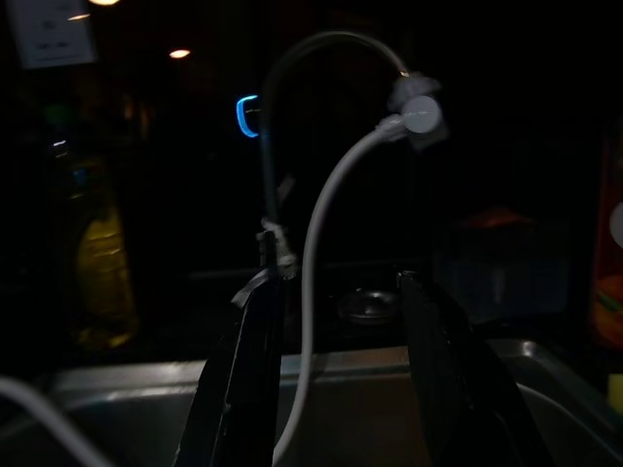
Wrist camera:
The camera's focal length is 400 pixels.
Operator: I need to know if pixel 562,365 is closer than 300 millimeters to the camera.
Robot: No
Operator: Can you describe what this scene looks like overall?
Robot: It is a very dark view over a metal sink, with two dark gripper fingers reaching in from the bottom. A thin curved tap stands behind the sink with a white fitting and a pale hose attached to its end. A bottle of yellow liquid stands on the left, and a few small lights glow in the dark background.
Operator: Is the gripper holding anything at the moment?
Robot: Nothing that can be clearly seen.
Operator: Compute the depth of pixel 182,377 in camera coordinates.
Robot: 405 millimeters
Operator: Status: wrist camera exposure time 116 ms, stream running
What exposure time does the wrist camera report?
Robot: 116 ms
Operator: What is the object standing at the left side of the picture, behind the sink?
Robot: It is a clear-looking bottle with yellow liquid in it.
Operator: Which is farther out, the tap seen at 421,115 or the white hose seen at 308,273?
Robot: The white hose
